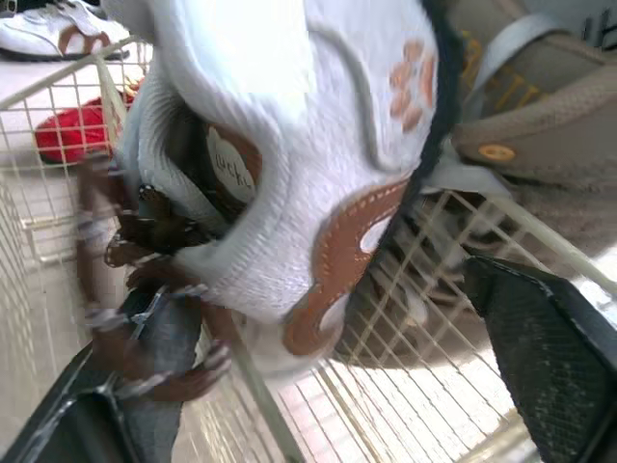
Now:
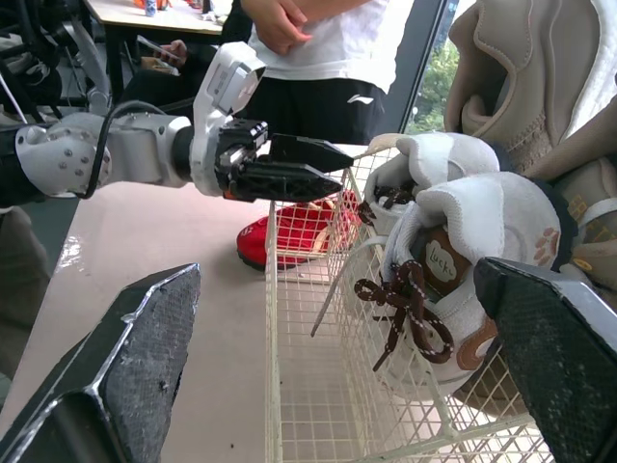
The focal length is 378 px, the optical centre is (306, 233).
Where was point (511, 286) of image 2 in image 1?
on the gripper
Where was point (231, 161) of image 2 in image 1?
out of view
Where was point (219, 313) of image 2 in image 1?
out of view
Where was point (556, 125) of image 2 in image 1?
out of view
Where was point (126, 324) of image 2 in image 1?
on the gripper
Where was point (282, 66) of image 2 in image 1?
out of view
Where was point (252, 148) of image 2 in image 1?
out of view
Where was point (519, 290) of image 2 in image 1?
on the gripper
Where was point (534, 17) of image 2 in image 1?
out of view
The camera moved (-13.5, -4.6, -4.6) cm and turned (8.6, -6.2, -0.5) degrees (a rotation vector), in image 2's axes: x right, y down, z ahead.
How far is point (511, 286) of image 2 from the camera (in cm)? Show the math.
Match in image 1: it moves with the camera, so can't triangulate
Estimated depth ~ 8.7 cm
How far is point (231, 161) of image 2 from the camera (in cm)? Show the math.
Match in image 1: out of view, so can't triangulate
Estimated depth ~ 27.0 cm
